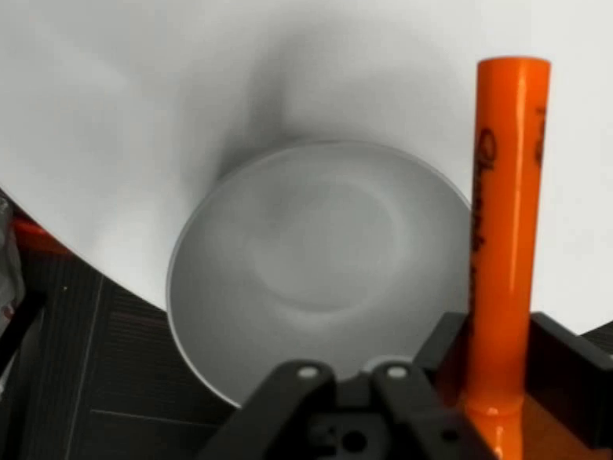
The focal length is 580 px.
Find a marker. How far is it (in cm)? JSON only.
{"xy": [508, 209], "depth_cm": 14.3}
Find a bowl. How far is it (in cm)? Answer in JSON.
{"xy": [319, 257], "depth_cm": 36.6}
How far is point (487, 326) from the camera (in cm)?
15.2
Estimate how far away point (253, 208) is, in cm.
33.2
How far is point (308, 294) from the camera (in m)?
0.378
